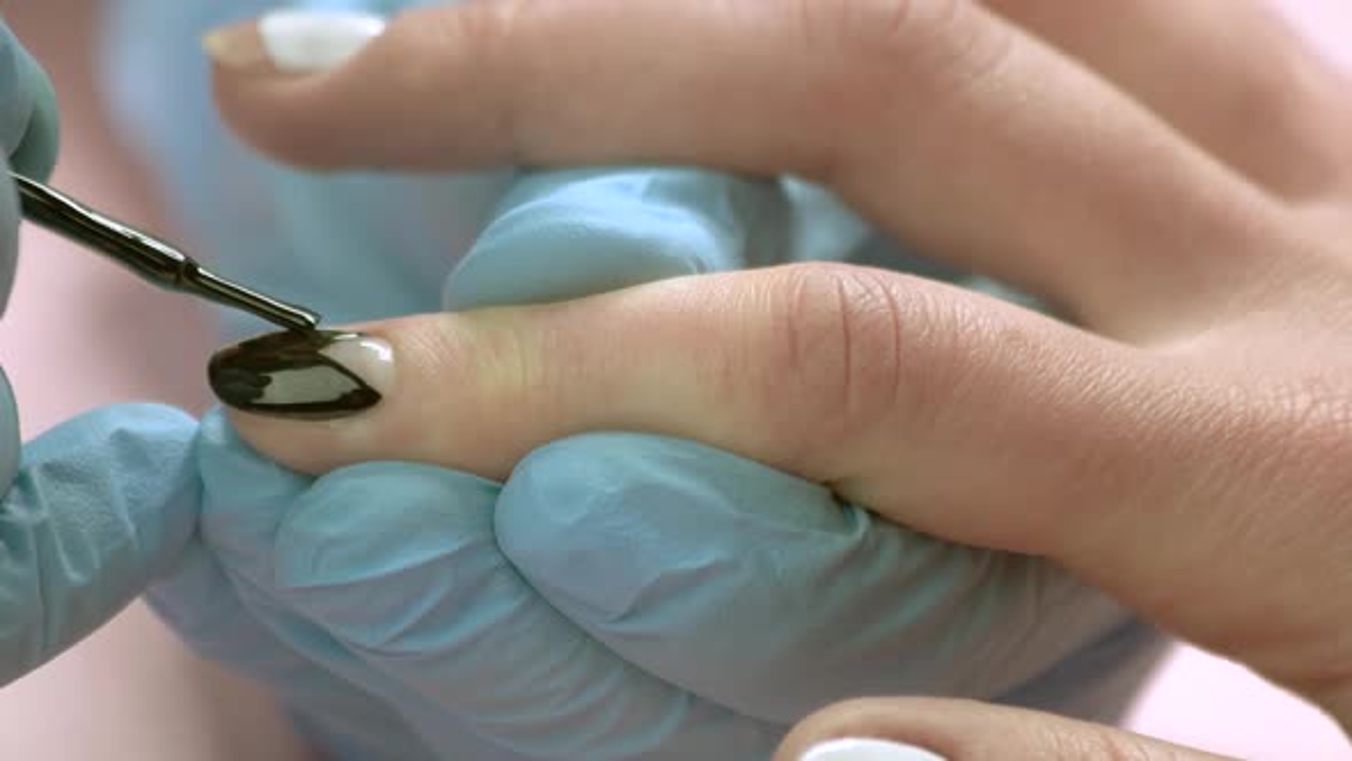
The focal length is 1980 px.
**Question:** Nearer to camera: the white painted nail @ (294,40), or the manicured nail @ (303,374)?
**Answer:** manicured nail

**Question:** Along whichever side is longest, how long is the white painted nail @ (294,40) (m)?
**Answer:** 0.017

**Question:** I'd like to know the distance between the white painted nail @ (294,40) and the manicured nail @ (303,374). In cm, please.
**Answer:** 5.5

